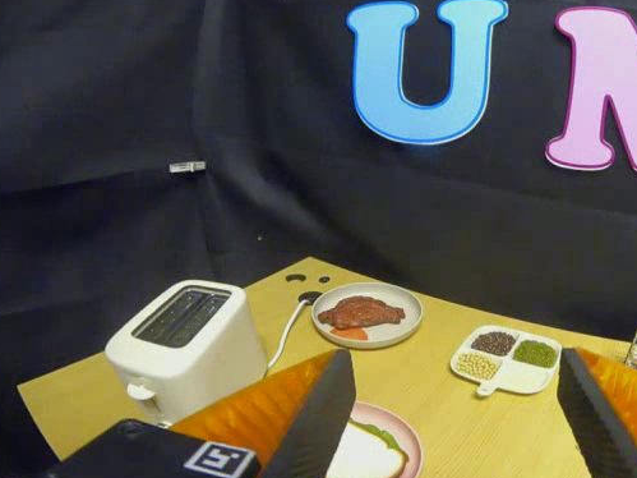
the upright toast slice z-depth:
Not in frame.
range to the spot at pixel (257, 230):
46.2 inches.
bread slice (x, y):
(359, 460)
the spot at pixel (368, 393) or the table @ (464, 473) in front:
The table @ (464, 473).
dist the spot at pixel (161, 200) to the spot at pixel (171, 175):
3.0 inches.
